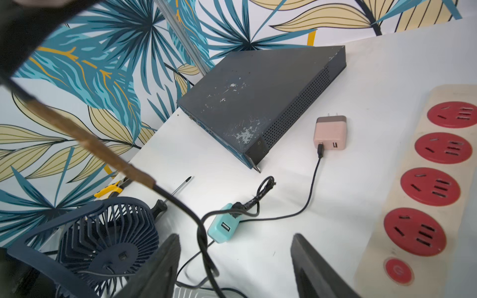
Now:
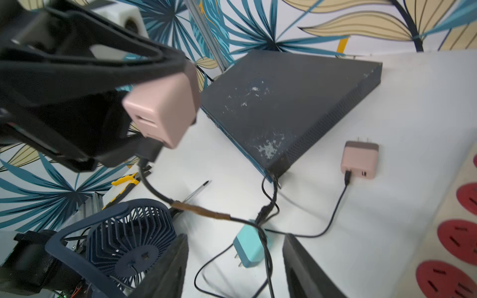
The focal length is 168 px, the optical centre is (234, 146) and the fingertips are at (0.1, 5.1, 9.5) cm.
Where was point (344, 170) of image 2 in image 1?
[317, 144]
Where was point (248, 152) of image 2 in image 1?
[227, 143]
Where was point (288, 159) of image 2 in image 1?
[266, 143]
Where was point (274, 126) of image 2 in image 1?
[251, 114]
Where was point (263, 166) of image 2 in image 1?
[241, 151]
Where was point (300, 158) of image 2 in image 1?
[278, 141]
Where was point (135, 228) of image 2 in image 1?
[111, 227]
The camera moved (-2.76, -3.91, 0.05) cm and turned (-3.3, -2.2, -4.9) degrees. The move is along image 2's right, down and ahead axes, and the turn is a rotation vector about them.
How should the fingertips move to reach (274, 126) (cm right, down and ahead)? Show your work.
In image 1: (251, 114)
Lens distortion: small
Without the rotation = (251, 114) rotated by (3.3, 2.2, 4.9) degrees = (261, 106)
Shift in y = 106 − 126 = -20 px
Pixels from centre = 106 − 146 = -40 px
Depth = (focal length × move down − pixels from centre × move ahead) / shift = (168 × (-3.91) − (-40) × 0.05) / (-20) = (-656.88 − (-2)) / (-20) = -654.88 / (-20) = 32.7 cm
Right of the camera ≈ 7.9 cm
Down from the camera ≈ -3.7 cm
Offset = (right, down, depth) − fingertips = (7.9, -3.7, 32.7) − (0.1, 5.1, 9.5) = (7.8, -8.8, 23.2) cm
Is that point where the fingertips would close? no
